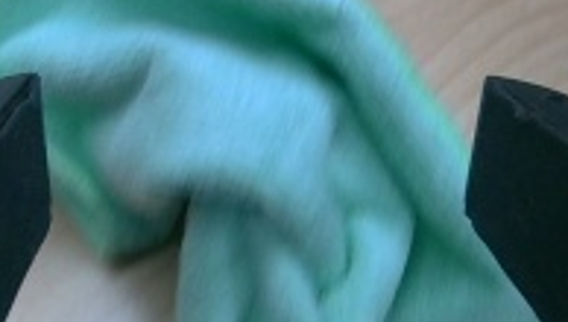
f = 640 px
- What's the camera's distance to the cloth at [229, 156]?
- 0.142 m.
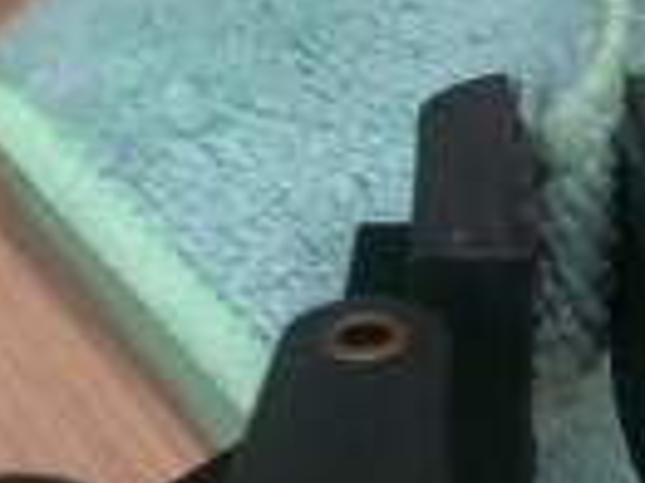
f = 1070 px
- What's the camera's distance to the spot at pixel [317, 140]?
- 0.122 m.
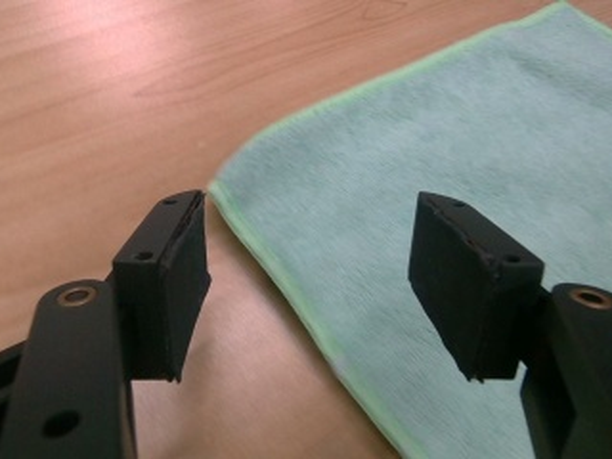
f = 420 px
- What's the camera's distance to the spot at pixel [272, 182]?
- 0.158 m.
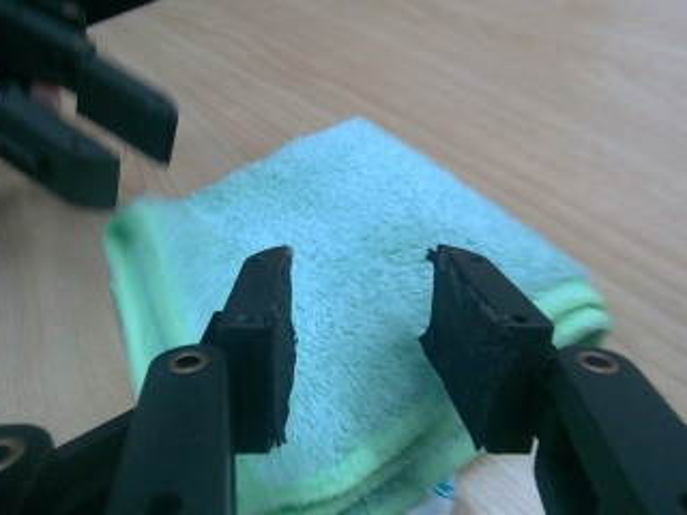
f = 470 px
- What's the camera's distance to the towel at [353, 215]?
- 0.165 m.
